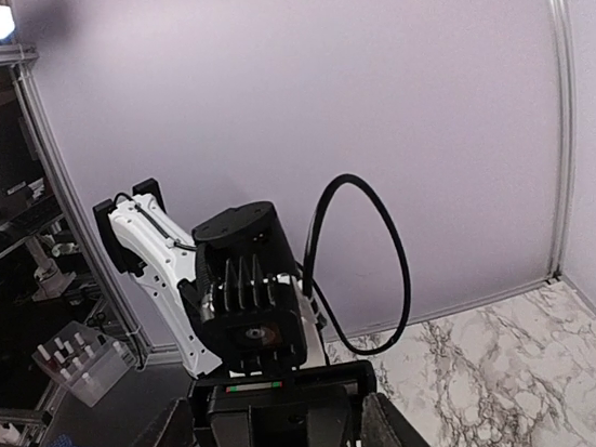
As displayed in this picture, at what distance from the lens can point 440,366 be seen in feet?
2.043

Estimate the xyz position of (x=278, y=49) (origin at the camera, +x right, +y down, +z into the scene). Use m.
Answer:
(-0.029, -0.286, 0.569)

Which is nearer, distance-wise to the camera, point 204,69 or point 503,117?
point 204,69

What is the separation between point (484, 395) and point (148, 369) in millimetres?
705

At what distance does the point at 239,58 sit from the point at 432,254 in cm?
53.2

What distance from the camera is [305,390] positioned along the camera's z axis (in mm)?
175

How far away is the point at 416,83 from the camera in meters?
0.602

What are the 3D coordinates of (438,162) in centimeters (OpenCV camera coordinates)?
(26.5, -11.3, 66.4)

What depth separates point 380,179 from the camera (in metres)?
0.674

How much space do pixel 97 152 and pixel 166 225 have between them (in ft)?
1.095

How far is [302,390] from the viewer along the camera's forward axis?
17.5cm

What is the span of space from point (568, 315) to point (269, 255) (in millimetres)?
721

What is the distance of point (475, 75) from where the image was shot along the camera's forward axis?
596mm

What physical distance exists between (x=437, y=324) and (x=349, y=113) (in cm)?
45.6

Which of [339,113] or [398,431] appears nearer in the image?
[398,431]

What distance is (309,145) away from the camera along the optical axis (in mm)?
642

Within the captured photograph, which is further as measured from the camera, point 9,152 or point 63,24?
point 9,152

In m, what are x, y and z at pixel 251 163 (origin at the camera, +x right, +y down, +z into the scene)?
(-0.082, -0.105, 0.651)

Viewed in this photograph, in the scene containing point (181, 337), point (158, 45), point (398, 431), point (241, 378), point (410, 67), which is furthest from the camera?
point (410, 67)

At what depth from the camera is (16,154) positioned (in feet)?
2.233

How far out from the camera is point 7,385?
72.24 inches

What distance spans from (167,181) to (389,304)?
20.49 inches

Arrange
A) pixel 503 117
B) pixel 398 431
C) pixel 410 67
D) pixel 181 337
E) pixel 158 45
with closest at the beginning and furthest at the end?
pixel 398 431 < pixel 181 337 < pixel 158 45 < pixel 410 67 < pixel 503 117
